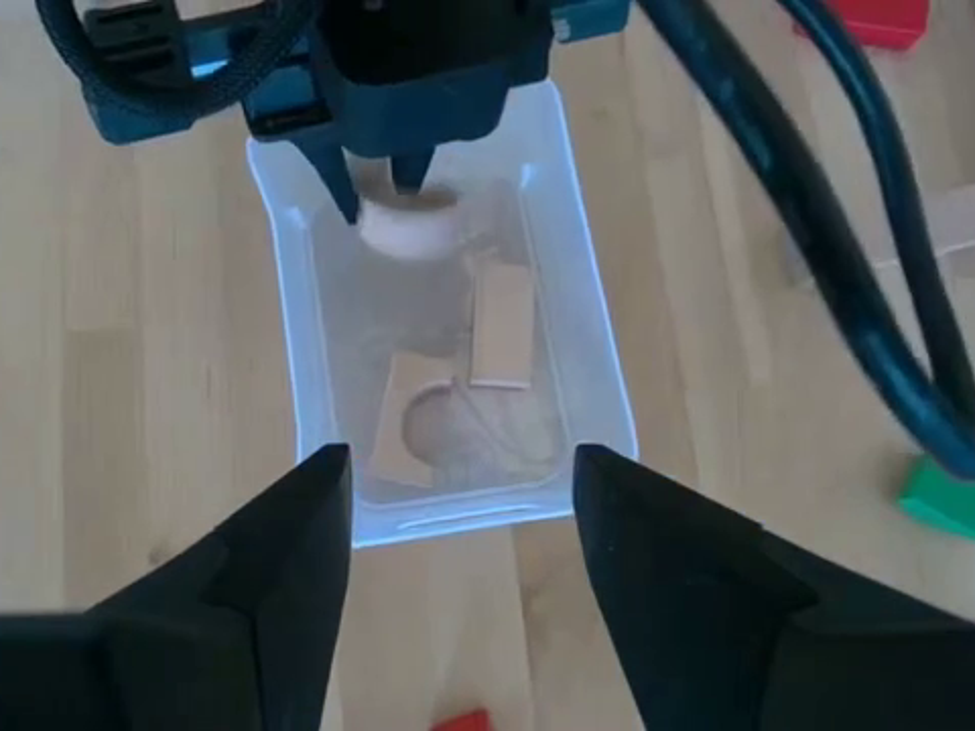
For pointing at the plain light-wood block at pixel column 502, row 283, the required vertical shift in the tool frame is down.
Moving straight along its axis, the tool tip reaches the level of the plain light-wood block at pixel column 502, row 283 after 23.6cm.
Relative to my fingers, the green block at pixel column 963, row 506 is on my right.
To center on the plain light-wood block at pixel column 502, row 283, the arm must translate right.
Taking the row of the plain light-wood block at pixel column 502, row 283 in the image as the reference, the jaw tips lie below it.
